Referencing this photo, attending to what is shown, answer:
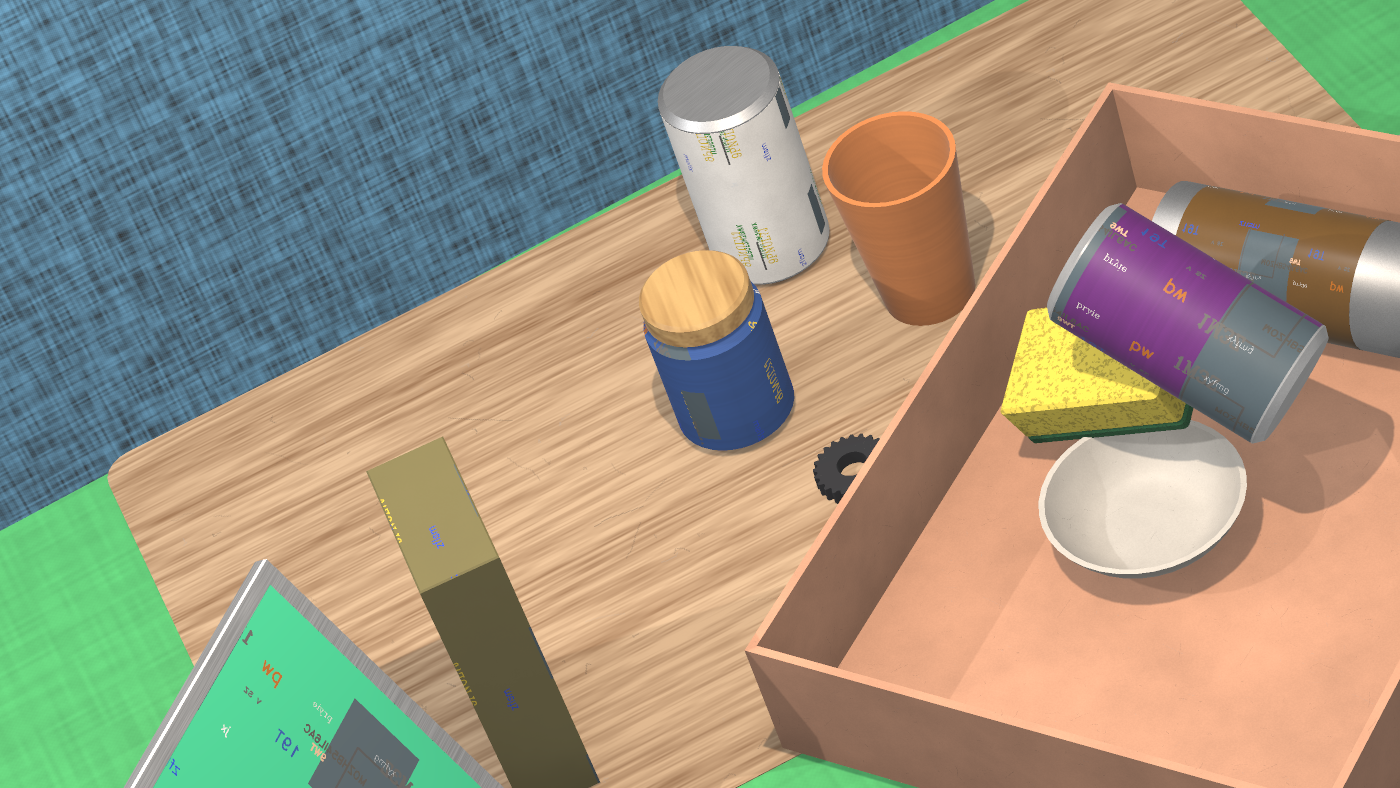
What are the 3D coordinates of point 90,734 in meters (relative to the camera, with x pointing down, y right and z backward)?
(0.176, -0.315, -2.046)

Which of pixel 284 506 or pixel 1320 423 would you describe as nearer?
pixel 1320 423

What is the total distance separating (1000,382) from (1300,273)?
0.167m

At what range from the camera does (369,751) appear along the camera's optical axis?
1.840m

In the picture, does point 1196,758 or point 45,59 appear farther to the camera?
point 45,59

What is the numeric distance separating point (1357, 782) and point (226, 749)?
1.652 feet

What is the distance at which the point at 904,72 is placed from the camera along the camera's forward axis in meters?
2.235

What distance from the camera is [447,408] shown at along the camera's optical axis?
2.143 meters

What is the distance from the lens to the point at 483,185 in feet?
8.116

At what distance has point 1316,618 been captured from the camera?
1885mm

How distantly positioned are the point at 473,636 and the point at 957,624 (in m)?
0.252

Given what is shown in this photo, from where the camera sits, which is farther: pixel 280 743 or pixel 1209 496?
pixel 1209 496

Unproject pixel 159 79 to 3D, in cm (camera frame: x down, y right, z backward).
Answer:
(-18.4, -31.7, -232.2)

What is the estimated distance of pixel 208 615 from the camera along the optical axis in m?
2.082

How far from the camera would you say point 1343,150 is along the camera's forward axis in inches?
79.23

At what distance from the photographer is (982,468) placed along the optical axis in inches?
79.02

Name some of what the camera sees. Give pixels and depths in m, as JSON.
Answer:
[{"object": "bowl", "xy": [1143, 500], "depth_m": 1.959}, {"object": "jar", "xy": [715, 350], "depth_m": 2.009}]

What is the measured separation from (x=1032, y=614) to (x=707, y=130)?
1.046ft
